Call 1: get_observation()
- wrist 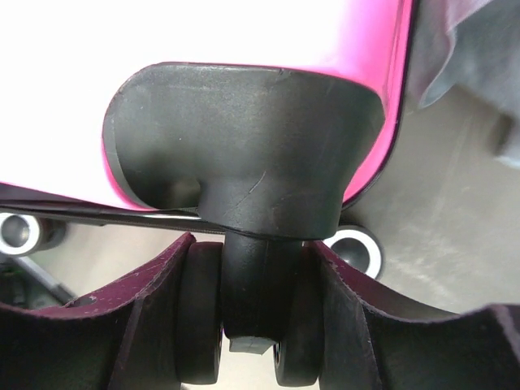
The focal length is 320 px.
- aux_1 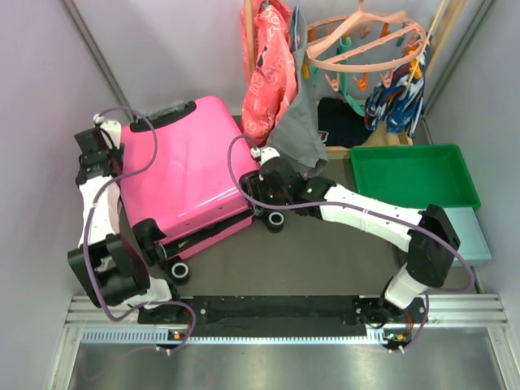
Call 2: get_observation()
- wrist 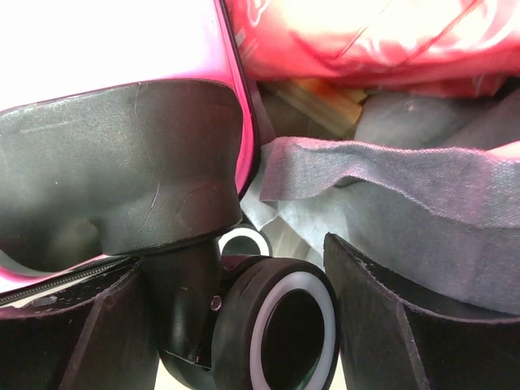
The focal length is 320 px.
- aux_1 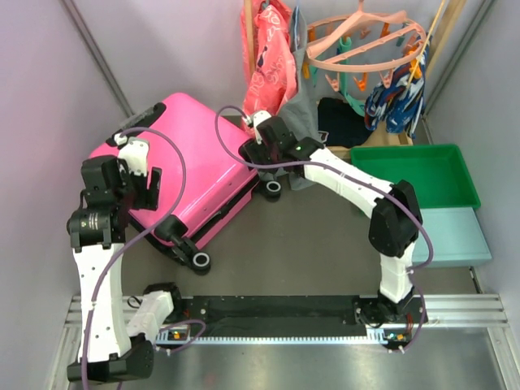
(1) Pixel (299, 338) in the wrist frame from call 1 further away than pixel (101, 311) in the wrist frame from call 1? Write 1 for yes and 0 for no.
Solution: 1
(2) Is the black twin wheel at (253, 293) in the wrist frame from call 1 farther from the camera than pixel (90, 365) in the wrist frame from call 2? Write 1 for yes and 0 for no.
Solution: 1
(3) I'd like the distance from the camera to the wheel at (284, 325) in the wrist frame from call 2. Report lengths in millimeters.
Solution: 102
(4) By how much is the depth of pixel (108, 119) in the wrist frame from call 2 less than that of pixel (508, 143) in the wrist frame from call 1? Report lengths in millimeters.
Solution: 159
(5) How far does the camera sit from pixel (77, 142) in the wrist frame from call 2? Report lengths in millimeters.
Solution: 91
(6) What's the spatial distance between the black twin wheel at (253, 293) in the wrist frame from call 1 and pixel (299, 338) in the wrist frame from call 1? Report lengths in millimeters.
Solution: 22
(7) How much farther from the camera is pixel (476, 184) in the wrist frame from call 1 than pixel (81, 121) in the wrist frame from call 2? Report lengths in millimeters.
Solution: 167
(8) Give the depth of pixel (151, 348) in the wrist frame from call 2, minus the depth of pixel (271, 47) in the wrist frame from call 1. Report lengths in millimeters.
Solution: 39
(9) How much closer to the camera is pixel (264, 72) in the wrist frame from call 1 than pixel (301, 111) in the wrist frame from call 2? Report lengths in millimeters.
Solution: 230
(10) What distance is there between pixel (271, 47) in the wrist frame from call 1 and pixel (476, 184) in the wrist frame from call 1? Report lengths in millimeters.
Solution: 256
